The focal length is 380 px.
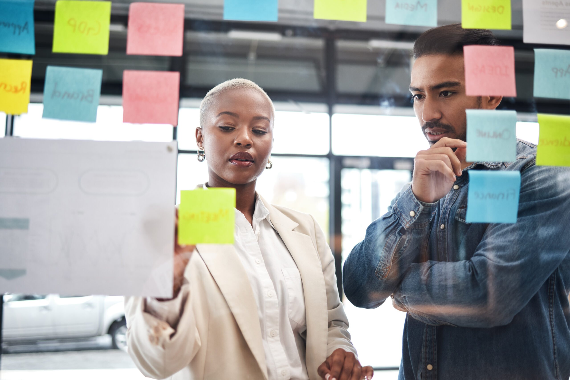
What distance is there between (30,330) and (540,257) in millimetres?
1137

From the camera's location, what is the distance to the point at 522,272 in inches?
30.7

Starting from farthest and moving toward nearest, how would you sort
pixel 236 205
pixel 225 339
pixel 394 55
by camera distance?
pixel 394 55 > pixel 236 205 > pixel 225 339

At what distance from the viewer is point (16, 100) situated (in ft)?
2.45

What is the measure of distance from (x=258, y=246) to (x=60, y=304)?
0.47 metres

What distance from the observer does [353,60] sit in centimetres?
233

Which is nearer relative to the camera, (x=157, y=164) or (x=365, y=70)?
(x=157, y=164)

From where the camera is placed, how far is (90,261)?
71 centimetres

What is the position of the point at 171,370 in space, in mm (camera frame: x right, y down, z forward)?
(-233, 373, 778)

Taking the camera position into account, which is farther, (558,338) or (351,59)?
(351,59)

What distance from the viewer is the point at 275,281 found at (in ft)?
3.19

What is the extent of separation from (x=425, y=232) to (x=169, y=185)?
23.3 inches

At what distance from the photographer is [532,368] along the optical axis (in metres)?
0.82

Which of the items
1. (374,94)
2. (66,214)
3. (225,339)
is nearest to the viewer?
(66,214)

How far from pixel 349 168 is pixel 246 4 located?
1.83 meters

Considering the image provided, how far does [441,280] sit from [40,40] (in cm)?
98

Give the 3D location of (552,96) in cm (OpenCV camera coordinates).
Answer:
(58, -20, 82)

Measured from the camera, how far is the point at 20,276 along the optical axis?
0.71 meters

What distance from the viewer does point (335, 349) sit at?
3.21ft

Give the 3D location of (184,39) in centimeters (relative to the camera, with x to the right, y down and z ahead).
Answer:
(-21, -32, 81)

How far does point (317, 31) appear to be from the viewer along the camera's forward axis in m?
1.87

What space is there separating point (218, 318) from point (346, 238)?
1.37m

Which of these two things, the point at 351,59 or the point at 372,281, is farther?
the point at 351,59
